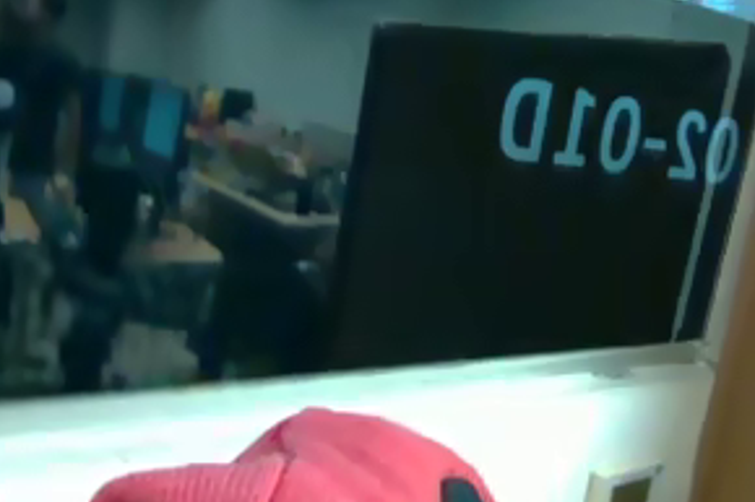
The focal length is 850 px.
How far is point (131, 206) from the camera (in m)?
0.635
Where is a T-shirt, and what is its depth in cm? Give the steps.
Location: (37, 66)
Opposite edges: (35, 42), (35, 172)
Size in the image = 172 - 42 = 130 px
Real size ≈ 8.9 cm
Distance from the camera = focal length * real size / size in the image = 850 * 8.9 / 130 = 58.2 cm
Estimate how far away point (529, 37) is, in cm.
82.4
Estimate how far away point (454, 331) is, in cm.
86.1
